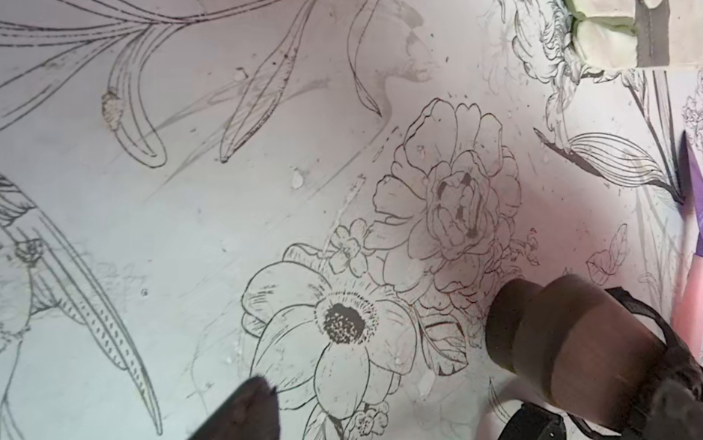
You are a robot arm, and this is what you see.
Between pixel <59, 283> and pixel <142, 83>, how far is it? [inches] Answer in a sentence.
The segment joining pixel <142, 83> and pixel <59, 283> has a length of 2.4 inches.
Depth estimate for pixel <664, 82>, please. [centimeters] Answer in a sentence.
The range from the camera to pixel <664, 82> is 39.4 centimeters.
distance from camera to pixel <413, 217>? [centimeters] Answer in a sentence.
Relative to the camera, pixel <413, 217> sits at a depth of 25.1 centimeters.
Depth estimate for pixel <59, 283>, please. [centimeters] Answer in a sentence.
Looking through the camera, pixel <59, 283> is about 17.7 centimeters away.
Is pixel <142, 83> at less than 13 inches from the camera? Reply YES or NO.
YES
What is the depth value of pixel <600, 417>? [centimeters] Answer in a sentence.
Seen from the camera, pixel <600, 417> lies at a depth of 23.1 centimeters.
